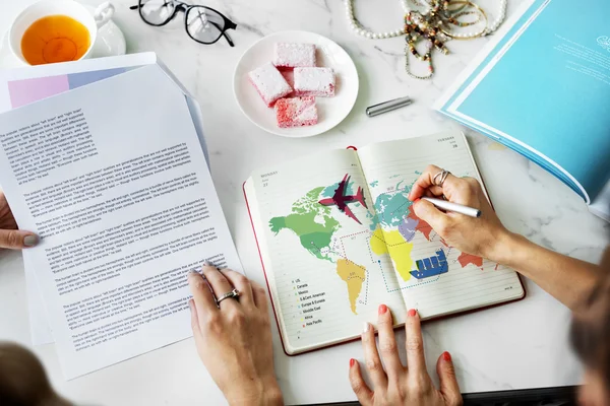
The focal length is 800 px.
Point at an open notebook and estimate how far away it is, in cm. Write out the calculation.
Position in the image: (364, 243)
Edge pixels: (256, 234), (516, 275)
Apparent size = √((516 - 256)² + (275 - 234)²) = 263 px
Physical size ≈ 29.9 cm
Distance from the camera = focal length · physical size / apparent size = 800 · 29.9 / 263 = 91.0 cm
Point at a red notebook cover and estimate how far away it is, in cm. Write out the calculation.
Position in the image: (350, 340)
Edge pixels: (264, 275), (525, 297)
Apparent size = √((525 - 264)² + (297 - 275)²) = 262 px
Physical size ≈ 29.7 cm
Distance from the camera = focal length · physical size / apparent size = 800 · 29.7 / 262 = 90.7 cm
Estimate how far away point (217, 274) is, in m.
0.89
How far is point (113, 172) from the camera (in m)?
0.89
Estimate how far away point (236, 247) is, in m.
0.92
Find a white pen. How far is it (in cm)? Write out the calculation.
Position in the image: (453, 207)
Edge pixels: (422, 198), (480, 214)
Apparent size = √((480 - 422)² + (214 - 198)²) = 60 px
Physical size ≈ 6.6 cm
Distance from the camera = focal length · physical size / apparent size = 800 · 6.6 / 60 = 88.0 cm
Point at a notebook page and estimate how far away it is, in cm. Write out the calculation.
Position in the image: (320, 251)
Edge pixels: (298, 159), (341, 340)
Apparent size = √((341 - 298)² + (340 - 159)²) = 186 px
Physical size ≈ 21.0 cm
Distance from the camera = focal length · physical size / apparent size = 800 · 21.0 / 186 = 90.3 cm
